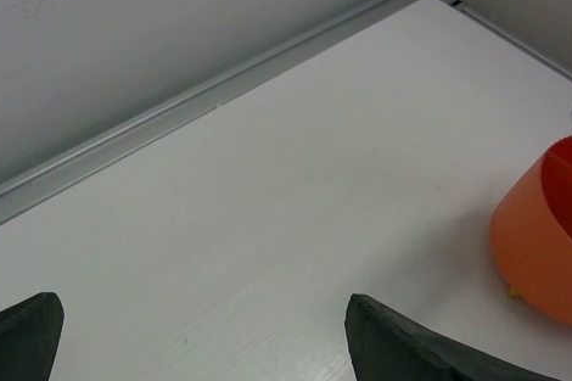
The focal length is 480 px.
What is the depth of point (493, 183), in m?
0.48
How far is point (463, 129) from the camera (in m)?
0.52
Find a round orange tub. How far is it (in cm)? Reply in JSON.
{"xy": [548, 227], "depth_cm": 34.2}
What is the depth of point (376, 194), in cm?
46.0
